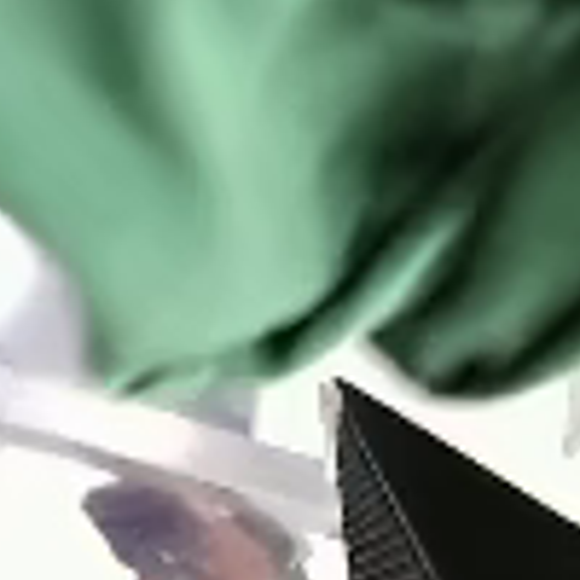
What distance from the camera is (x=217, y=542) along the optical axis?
0.320 m

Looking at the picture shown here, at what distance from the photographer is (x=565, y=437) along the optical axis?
1.489 ft

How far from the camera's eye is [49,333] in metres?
0.232

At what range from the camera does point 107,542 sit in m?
0.283

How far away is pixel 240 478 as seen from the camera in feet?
1.022

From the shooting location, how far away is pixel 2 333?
0.223 m

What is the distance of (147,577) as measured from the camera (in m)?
0.303

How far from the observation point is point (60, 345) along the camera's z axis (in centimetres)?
23.7
